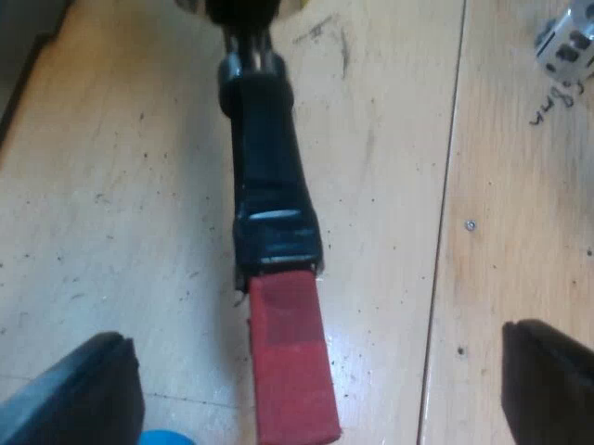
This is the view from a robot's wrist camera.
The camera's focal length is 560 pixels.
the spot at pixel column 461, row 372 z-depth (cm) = 28.5
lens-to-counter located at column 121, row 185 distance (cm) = 30.1
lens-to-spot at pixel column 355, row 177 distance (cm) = 31.9
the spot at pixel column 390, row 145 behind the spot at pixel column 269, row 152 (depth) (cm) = 15.1
